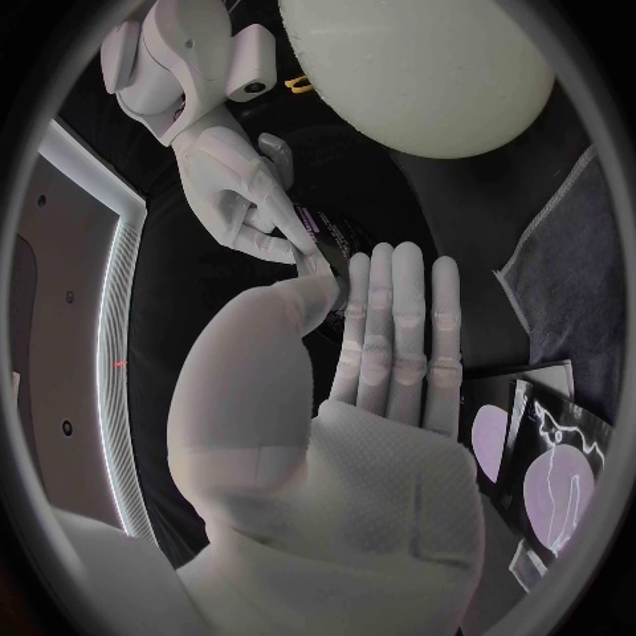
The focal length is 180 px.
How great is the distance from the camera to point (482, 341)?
17.4cm

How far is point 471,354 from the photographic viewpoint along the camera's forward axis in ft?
0.66

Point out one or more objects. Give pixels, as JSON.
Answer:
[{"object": "dark packet", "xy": [331, 244]}]

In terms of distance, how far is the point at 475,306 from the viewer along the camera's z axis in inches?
7.11

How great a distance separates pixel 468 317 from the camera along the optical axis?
197mm
